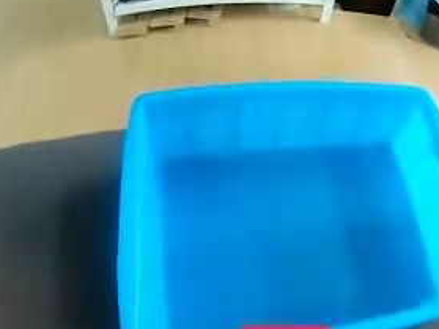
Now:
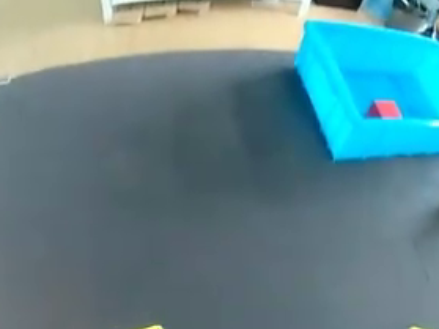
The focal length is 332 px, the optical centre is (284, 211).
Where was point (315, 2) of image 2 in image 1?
[339, 7]
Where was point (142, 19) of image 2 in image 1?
[148, 31]
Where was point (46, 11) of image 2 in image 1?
[55, 23]
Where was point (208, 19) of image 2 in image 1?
[219, 29]
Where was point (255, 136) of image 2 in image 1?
[75, 294]
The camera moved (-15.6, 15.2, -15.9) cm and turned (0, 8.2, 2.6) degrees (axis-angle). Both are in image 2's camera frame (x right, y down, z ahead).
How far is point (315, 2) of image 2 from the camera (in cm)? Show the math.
Match in image 1: (339, 7)
Lens distortion: too large to triangulate
Depth by eye ≈ 175.9 cm
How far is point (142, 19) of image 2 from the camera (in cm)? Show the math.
Match in image 1: (148, 31)
Lens distortion: too large to triangulate
Depth by eye ≈ 140.6 cm
